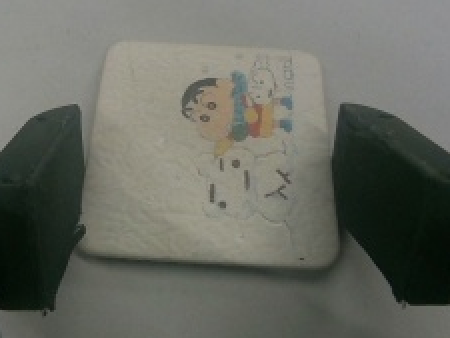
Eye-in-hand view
**Can you estimate how wide the cartoon card at [213, 163] actually is? [millimetres] No need to be exact.**
51 mm.

**From this vantage point, how far off is the cartoon card at [213, 163]? [millimetres] No need to be exact.**
92 mm.

